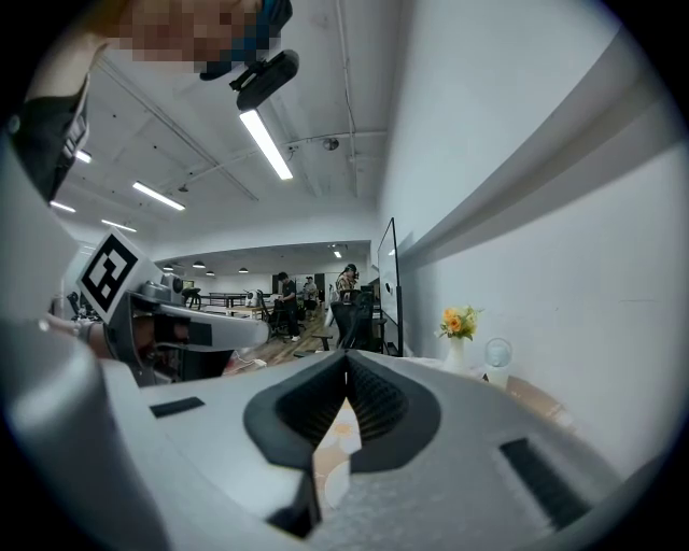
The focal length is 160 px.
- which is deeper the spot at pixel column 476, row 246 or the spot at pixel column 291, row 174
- The spot at pixel column 291, row 174.
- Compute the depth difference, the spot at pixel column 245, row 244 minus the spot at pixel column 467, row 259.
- 2.64 metres.
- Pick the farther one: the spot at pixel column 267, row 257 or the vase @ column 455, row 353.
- The spot at pixel column 267, row 257.
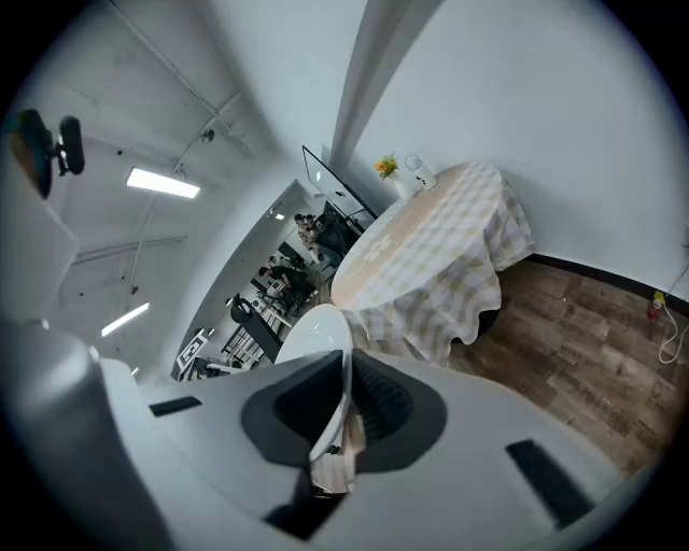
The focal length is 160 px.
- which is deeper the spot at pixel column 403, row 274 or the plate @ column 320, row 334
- The spot at pixel column 403, row 274.
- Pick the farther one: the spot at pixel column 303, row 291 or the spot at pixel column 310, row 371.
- The spot at pixel column 303, row 291.
